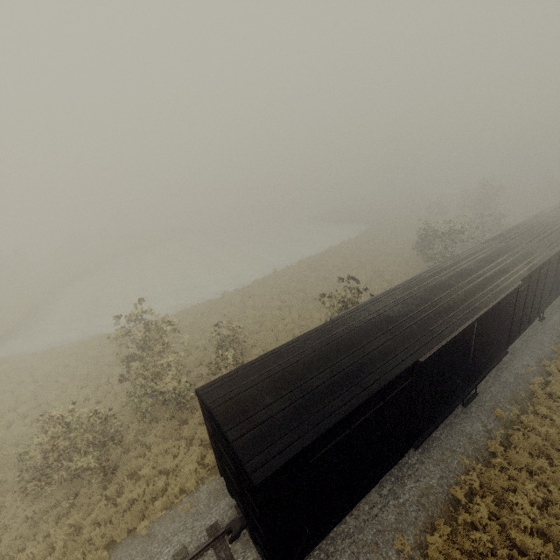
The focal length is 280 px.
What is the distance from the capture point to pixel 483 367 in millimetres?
11820

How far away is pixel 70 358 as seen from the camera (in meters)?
19.9

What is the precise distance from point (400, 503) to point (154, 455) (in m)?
9.87

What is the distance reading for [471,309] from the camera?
10.1 metres

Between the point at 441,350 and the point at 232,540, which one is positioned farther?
the point at 441,350

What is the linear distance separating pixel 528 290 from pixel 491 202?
3386 cm

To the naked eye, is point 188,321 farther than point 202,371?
Yes

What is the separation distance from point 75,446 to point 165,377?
160 inches

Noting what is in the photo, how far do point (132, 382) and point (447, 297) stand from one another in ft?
46.2

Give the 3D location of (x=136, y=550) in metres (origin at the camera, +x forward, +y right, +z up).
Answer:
(8.80, -4.52, -8.51)

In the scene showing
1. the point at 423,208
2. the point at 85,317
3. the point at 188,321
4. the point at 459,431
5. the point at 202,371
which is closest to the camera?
the point at 459,431

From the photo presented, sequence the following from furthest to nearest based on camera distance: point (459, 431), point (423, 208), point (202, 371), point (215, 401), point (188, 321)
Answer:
point (423, 208), point (188, 321), point (202, 371), point (459, 431), point (215, 401)

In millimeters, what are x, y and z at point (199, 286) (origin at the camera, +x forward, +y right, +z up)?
(33156, -9584, -777)

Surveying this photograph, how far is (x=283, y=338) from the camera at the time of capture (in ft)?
63.7

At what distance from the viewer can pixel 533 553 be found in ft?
24.9

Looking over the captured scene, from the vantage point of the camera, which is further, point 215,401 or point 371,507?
point 371,507

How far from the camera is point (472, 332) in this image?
10.2m
